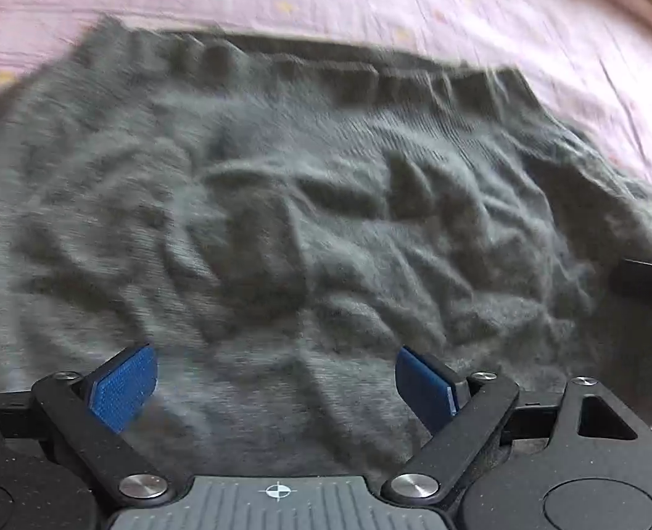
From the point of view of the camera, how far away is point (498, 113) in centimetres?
27.0

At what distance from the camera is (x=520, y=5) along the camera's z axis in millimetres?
364

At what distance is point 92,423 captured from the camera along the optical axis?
0.074 metres

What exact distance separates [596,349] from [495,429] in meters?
0.194

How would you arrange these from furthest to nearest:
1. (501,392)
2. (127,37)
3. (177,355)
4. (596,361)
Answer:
(596,361) > (127,37) > (177,355) > (501,392)

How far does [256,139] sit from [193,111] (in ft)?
0.110

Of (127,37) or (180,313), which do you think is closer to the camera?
(180,313)

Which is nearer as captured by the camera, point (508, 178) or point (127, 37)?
point (127, 37)

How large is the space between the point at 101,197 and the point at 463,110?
0.708 feet

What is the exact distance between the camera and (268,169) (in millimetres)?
202

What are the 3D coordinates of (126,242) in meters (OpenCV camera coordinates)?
(-0.078, -0.008, 0.168)

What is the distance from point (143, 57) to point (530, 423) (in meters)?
0.228

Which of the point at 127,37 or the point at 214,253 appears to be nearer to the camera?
the point at 214,253

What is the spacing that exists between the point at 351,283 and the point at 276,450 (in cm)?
7.6

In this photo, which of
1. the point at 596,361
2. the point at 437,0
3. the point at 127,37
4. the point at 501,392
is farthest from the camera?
the point at 437,0

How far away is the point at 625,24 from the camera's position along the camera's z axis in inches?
18.30

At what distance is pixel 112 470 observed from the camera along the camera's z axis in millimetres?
63

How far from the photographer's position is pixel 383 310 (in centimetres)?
20.1

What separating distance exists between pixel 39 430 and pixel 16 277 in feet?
0.311

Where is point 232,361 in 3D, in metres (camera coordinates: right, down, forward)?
(-0.036, 0.038, 0.176)

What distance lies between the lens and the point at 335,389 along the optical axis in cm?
18.8

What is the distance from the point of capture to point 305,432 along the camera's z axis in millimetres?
180

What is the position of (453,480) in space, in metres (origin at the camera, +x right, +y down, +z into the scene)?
(0.021, 0.034, 0.065)
